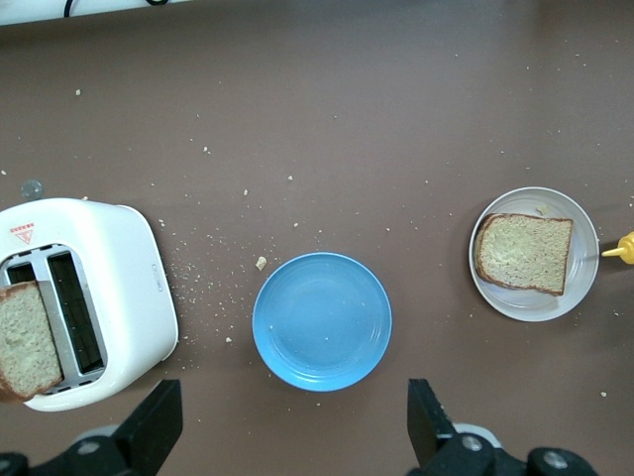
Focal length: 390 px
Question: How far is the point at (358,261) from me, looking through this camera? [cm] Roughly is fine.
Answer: approx. 57 cm

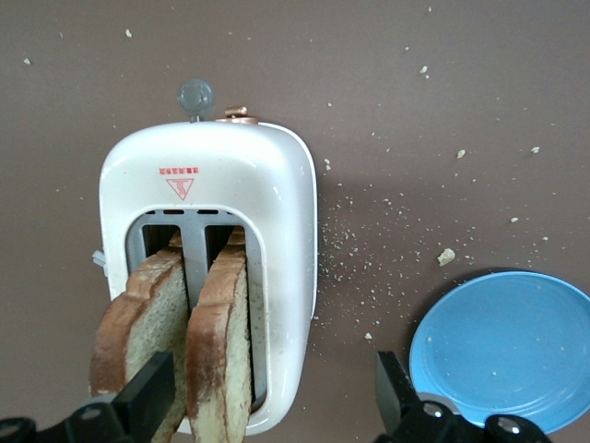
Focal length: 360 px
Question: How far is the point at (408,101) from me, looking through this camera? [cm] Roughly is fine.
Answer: approx. 34 cm

